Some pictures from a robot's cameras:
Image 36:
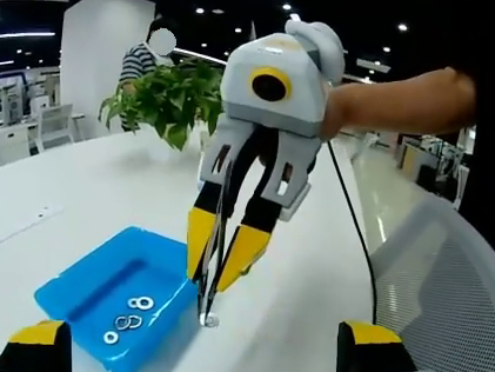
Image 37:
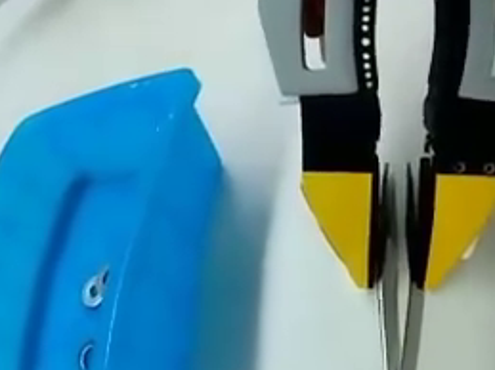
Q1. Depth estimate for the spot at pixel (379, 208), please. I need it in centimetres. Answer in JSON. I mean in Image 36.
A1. {"answer_cm": 285.8}

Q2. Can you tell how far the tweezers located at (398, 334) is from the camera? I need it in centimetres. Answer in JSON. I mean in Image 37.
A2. {"answer_cm": 12.3}

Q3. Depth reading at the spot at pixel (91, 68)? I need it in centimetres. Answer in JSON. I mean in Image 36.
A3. {"answer_cm": 246.7}

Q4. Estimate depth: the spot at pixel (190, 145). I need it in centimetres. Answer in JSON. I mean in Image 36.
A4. {"answer_cm": 103.6}

